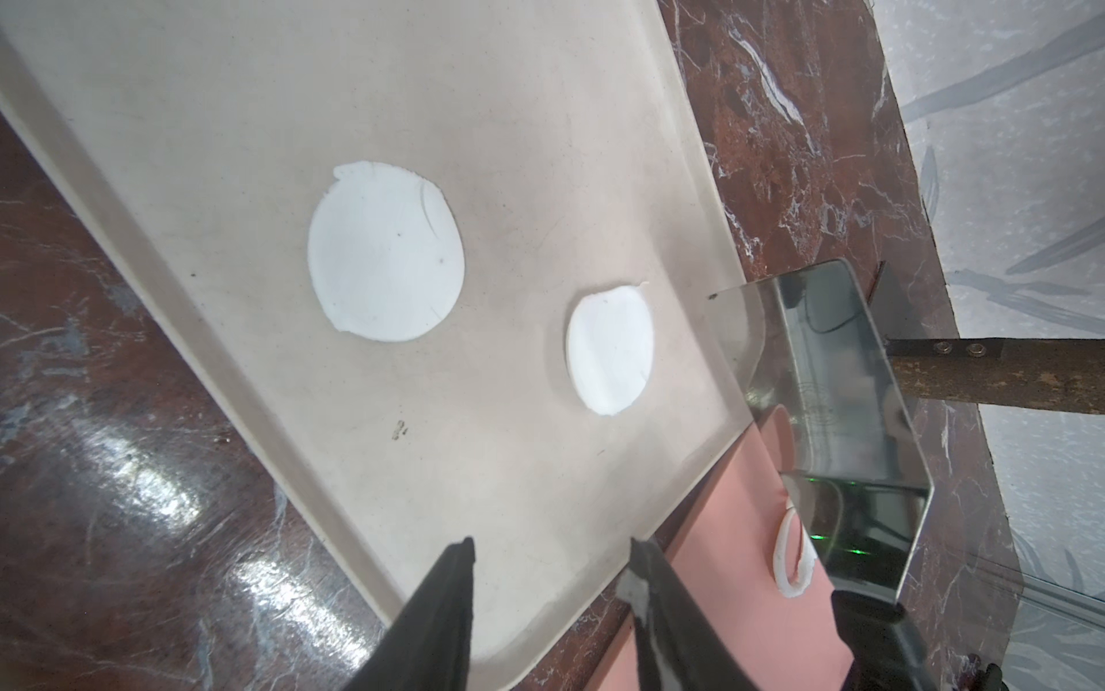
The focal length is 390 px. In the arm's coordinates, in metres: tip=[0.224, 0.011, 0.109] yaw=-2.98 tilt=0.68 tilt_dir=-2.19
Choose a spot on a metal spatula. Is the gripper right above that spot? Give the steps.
Metal spatula: pixel (838, 390)
Spot straight below the gripper: (447, 461)
Error right in the picture ≈ 0.146 m
Error up in the picture ≈ 0.031 m
Picture right, in the arm's axes = (cos(yaw), sin(yaw)) = (cos(-2.98), sin(-2.98)) = (-0.987, -0.161)
Picture up, in the arm's axes = (-sin(yaw), cos(yaw)) = (0.161, -0.987)
Move = error right × picture right + error up × picture up = 0.146 × (-0.987, -0.161) + 0.031 × (0.161, -0.987) = (-0.139, -0.054) m
Target = tip + move = (0.224, 0.011) + (-0.139, -0.054) = (0.085, -0.043) m
Distance to move = √((-0.139)² + (-0.054)²) = 0.149 m
Lined up (within 0.02 m)? 0.149 ≥ 0.02, so no
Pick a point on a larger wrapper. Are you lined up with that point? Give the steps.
Larger wrapper: pixel (387, 251)
Spot straight below the gripper: (447, 461)
Error right in the picture ≈ -0.026 m
Error up in the picture ≈ 0.086 m
Picture right, in the arm's axes = (cos(yaw), sin(yaw)) = (cos(-2.98), sin(-2.98)) = (-0.987, -0.161)
Picture up, in the arm's axes = (-sin(yaw), cos(yaw)) = (0.161, -0.987)
Move = error right × picture right + error up × picture up = -0.026 × (-0.987, -0.161) + 0.086 × (0.161, -0.987) = (0.040, -0.081) m
Target = tip + move = (0.224, 0.011) + (0.040, -0.081) = (0.264, -0.070) m
Distance to move = √(0.040² + (-0.081)²) = 0.090 m
Lined up (within 0.02 m)? 0.090 ≥ 0.02, so no
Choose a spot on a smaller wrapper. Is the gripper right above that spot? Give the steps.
Smaller wrapper: pixel (611, 349)
Spot straight below the gripper: (447, 461)
Error right in the picture ≈ 0.093 m
Error up in the picture ≈ 0.047 m
Picture right, in the arm's axes = (cos(yaw), sin(yaw)) = (cos(-2.98), sin(-2.98)) = (-0.987, -0.161)
Picture up, in the arm's axes = (-sin(yaw), cos(yaw)) = (0.161, -0.987)
Move = error right × picture right + error up × picture up = 0.093 × (-0.987, -0.161) + 0.047 × (0.161, -0.987) = (-0.084, -0.061) m
Target = tip + move = (0.224, 0.011) + (-0.084, -0.061) = (0.140, -0.050) m
Distance to move = √((-0.084)² + (-0.061)²) = 0.104 m
Lined up (within 0.02 m)? 0.104 ≥ 0.02, so no
